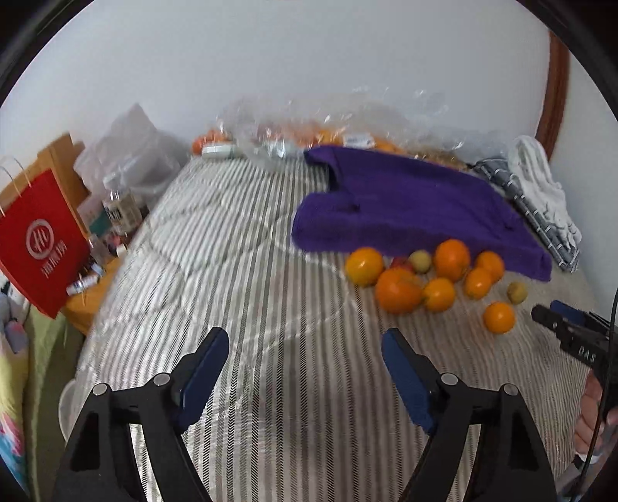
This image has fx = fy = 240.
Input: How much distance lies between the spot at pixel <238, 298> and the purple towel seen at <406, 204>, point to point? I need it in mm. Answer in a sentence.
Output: The distance of the spot at pixel <238, 298> from the purple towel seen at <406, 204> is about 245 mm.
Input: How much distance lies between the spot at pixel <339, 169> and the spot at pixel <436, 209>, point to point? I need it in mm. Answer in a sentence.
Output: The distance of the spot at pixel <339, 169> from the spot at pixel <436, 209> is about 155 mm.
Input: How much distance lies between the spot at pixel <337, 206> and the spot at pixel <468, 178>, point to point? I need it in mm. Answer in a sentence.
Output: The distance of the spot at pixel <337, 206> from the spot at pixel <468, 178> is about 315 mm.
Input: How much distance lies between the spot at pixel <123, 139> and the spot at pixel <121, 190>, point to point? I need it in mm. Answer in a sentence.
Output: The distance of the spot at pixel <123, 139> from the spot at pixel <121, 190> is about 107 mm.
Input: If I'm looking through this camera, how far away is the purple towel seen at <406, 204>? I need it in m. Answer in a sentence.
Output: From where the picture was taken, the purple towel seen at <406, 204> is about 0.294 m away.
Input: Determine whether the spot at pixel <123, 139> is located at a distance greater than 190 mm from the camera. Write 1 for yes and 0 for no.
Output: 1
